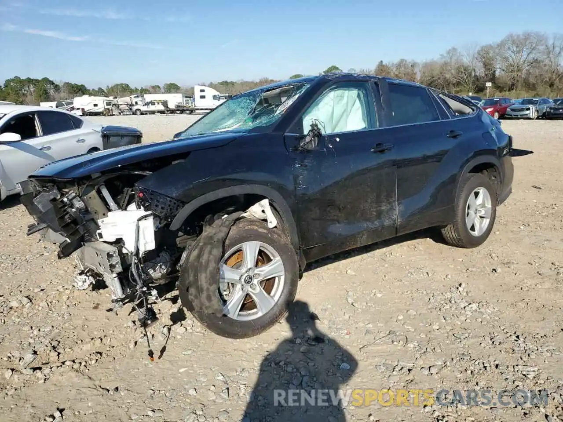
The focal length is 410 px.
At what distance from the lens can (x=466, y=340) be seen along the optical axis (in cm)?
298

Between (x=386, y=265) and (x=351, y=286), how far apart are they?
25.1 inches

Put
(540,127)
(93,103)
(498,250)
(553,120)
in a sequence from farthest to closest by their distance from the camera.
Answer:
(93,103), (553,120), (540,127), (498,250)

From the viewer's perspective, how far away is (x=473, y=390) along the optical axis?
249cm

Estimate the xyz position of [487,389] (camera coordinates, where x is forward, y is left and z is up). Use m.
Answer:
(2.49, -1.23, -1.07)

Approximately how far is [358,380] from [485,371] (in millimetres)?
809

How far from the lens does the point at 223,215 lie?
10.2 feet

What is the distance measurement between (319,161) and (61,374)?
7.69 feet

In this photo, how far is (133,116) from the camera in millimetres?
40531

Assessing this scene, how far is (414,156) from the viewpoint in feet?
12.5

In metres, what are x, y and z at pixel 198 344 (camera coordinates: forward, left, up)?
(3.06, 0.62, -0.99)

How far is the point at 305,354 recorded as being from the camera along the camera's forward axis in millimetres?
2900

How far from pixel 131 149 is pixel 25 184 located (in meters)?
0.81

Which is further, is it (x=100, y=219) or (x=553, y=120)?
(x=553, y=120)

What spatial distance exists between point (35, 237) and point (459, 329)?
5.16 meters

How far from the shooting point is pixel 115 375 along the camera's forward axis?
2.75 metres

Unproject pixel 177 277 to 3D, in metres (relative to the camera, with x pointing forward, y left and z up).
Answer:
(3.05, 0.76, -0.49)

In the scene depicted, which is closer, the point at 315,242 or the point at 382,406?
the point at 382,406

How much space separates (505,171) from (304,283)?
2.78m

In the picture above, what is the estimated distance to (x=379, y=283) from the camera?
3.93 meters

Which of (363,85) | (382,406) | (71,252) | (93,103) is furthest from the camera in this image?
(93,103)

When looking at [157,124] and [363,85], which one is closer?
[363,85]

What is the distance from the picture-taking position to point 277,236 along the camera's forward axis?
3070mm
